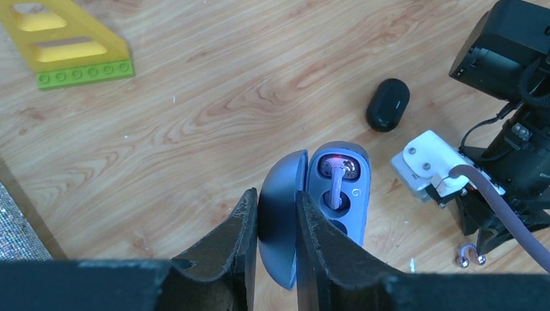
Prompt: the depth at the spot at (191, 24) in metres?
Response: 0.399 meters.

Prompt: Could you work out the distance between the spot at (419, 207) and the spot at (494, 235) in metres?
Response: Just about 0.083 meters.

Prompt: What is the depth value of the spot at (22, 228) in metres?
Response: Close to 0.313 meters.

